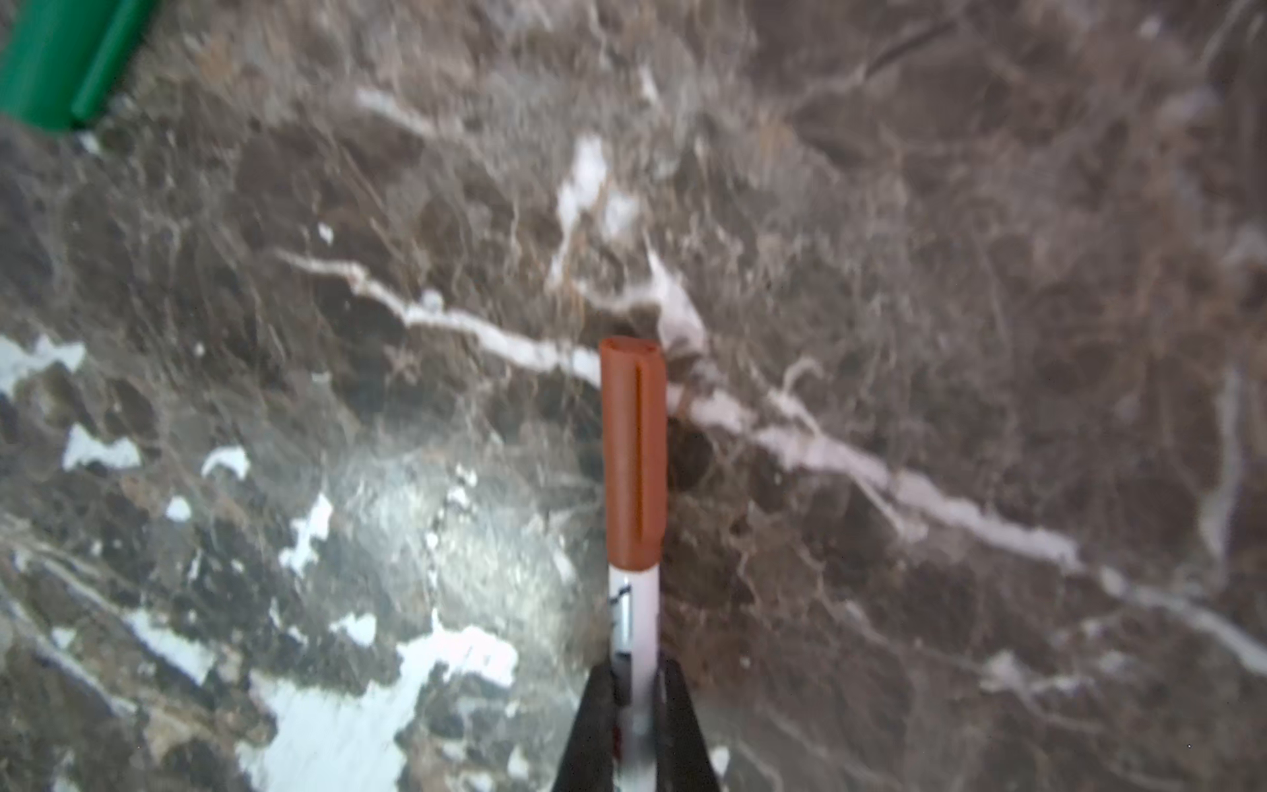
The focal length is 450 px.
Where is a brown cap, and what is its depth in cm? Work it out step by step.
Pixel: (635, 422)
Opposite edges: (604, 454), (666, 452)
Span in pixels = sqrt((666 - 604)**2 + (454 - 452)**2) = 62 px
True span ~ 1.2 cm
Depth = focal length * true span / span in pixels = 450 * 1.2 / 62 = 8.7 cm
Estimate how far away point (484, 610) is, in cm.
10.1
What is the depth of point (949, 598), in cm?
9.0
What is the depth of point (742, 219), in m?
0.085
